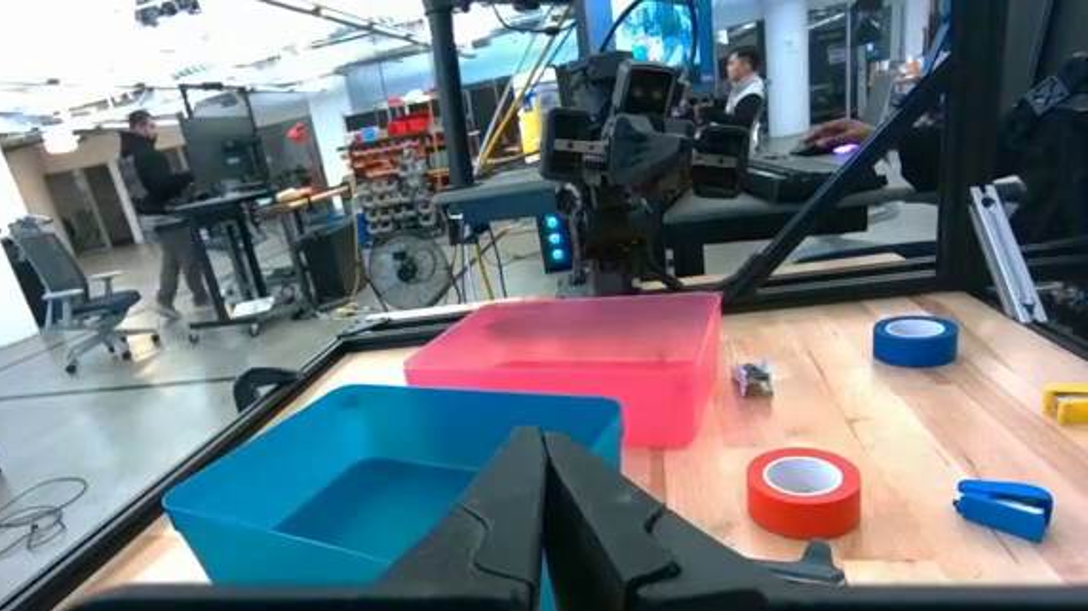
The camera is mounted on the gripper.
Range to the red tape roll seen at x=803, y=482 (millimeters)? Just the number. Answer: 370
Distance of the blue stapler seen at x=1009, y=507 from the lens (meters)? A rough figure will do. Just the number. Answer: 0.32
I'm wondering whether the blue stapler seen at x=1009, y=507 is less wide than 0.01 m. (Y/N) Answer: N.
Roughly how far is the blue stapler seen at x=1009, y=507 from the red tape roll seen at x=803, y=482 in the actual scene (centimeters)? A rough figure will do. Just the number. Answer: 10
